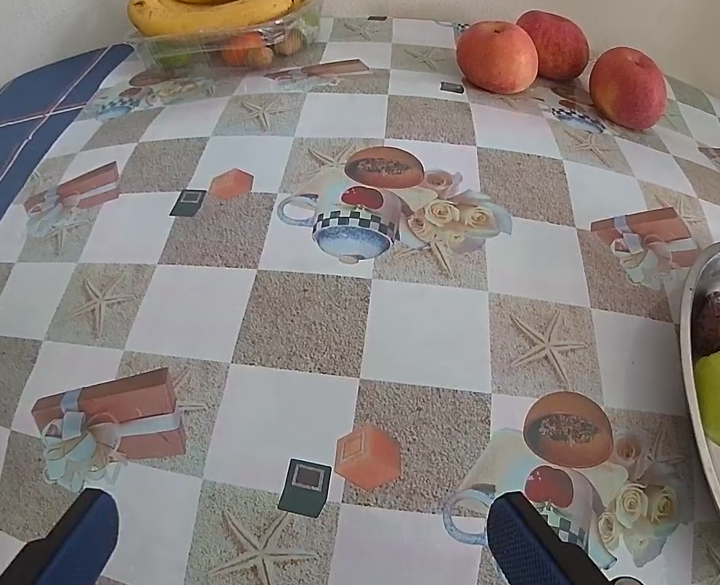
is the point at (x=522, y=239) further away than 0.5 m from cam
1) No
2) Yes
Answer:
1
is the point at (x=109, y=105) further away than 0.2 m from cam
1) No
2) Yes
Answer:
2
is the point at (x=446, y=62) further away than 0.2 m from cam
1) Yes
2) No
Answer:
1
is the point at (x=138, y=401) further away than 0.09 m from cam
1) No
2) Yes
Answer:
2
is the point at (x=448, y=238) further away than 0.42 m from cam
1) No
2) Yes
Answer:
1
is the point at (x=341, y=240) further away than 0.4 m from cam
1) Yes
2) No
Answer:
2
